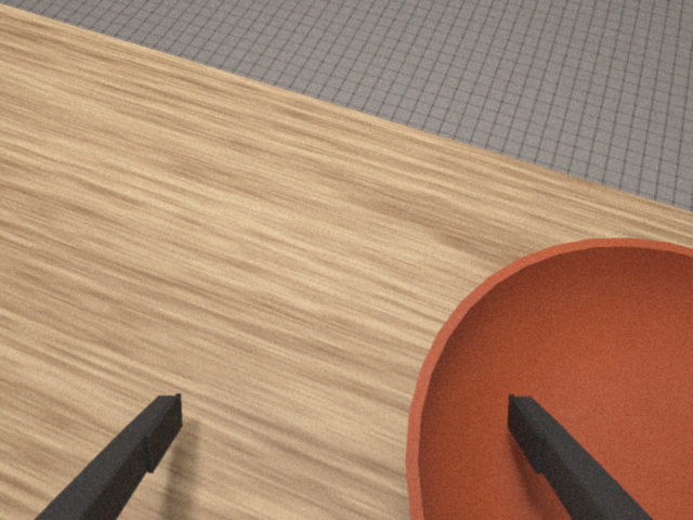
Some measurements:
Estimate the true distance between the spot at pixel (156, 387) and the bowl at pixel (575, 360). Answer: ~129 mm
Could you estimate how far the bowl at pixel (575, 360) is from the camera? Answer: ~174 mm
Give the depth of the spot at pixel (48, 205) relative to the camera. Answer: ~206 mm
Is the spot at pixel (345, 92) out past 2400 mm from the camera? Answer: no
the camera and the spot at pixel (156, 387) more than 400 mm apart? Answer: no
